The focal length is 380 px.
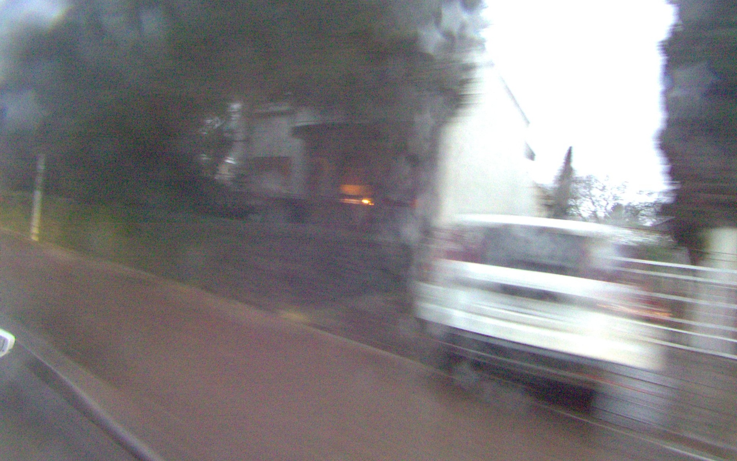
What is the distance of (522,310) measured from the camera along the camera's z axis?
3.13 meters

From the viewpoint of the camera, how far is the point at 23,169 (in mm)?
11256

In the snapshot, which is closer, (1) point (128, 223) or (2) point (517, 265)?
(2) point (517, 265)

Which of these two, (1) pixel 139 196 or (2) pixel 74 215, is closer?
(1) pixel 139 196

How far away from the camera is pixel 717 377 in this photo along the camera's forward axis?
15.7 feet

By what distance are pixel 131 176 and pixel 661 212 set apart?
9.86 m

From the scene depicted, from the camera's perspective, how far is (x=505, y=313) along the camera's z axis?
320 cm

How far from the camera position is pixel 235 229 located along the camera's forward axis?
19.1 feet

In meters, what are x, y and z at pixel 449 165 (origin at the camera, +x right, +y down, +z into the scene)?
(1.98, -1.80, 9.46)

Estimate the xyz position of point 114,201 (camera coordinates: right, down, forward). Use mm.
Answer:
(-5477, -800, 8125)

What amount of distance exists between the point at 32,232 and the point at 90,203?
3.29m

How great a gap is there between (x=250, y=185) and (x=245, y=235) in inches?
63.8

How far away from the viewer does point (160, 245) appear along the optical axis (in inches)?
274

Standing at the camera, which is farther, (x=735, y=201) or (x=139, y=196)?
(x=139, y=196)

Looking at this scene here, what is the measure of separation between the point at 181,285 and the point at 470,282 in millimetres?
5116

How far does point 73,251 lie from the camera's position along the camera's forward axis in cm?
900

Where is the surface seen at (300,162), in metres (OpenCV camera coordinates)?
(-2.21, -2.37, 11.97)

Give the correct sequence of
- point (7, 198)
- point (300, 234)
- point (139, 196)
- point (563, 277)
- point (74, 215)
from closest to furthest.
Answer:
point (563, 277) < point (300, 234) < point (139, 196) < point (74, 215) < point (7, 198)

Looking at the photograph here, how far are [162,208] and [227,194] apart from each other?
1.46 meters

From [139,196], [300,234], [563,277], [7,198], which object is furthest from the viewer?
[7,198]

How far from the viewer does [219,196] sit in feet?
24.1

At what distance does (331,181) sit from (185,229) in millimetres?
5783

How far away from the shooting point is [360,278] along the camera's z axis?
672 centimetres
